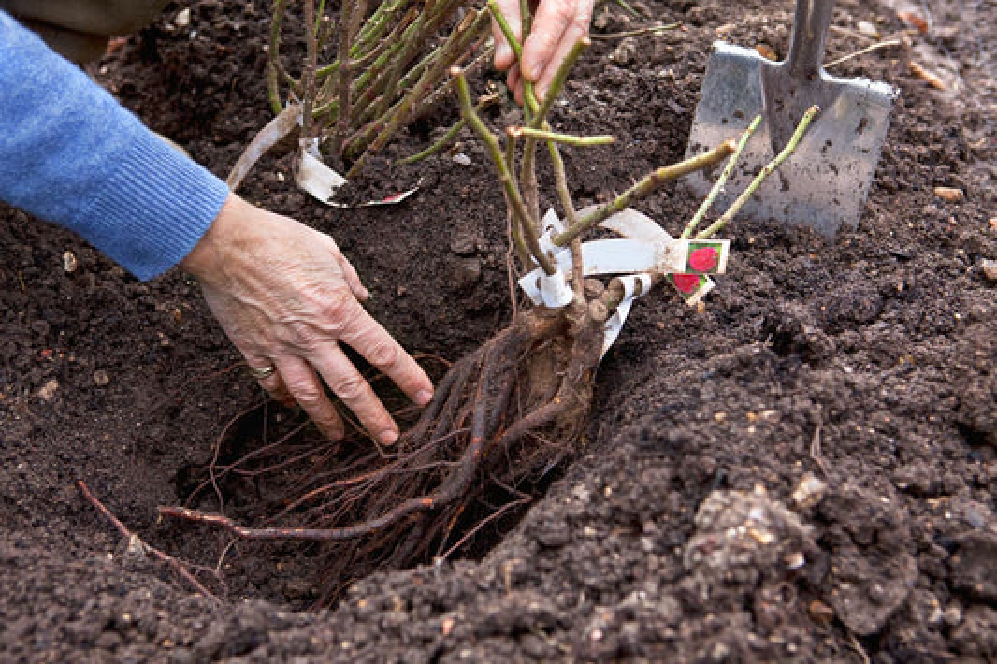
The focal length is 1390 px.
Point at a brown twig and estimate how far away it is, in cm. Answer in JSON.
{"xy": [143, 543], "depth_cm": 91.1}
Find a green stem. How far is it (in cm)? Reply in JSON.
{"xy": [504, 174], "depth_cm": 83.7}
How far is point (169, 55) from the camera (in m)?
1.278
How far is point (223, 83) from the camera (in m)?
1.245
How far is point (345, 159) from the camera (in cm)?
113.0
